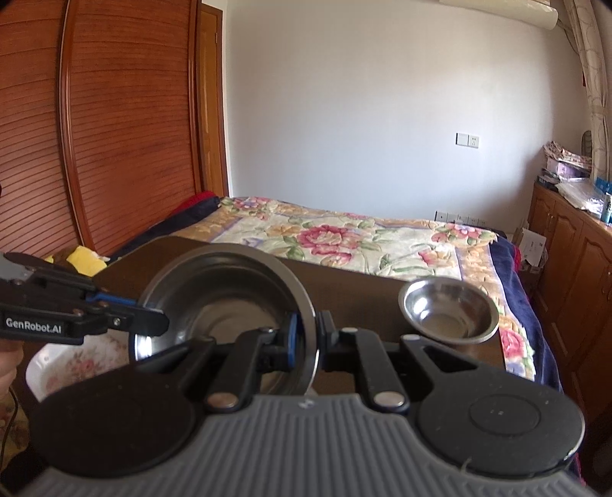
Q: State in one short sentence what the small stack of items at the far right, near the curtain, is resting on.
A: The items are on top of the wooden cabinet.
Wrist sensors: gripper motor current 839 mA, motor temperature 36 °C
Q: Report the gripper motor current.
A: 839 mA
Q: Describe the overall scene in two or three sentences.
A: A robot gripper is in the foreground of a bedroom, facing a dark brown surface with metal bowls on it. Behind the surface is a bed with a floral cover against a plain white wall. Wooden slatted doors stand on the left and a wooden cabinet is on the right.
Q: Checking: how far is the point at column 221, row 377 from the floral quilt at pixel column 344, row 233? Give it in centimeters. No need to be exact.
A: The vector from the point at column 221, row 377 to the floral quilt at pixel column 344, row 233 has a length of 122 centimetres.
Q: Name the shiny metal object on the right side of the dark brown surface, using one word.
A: Bowl
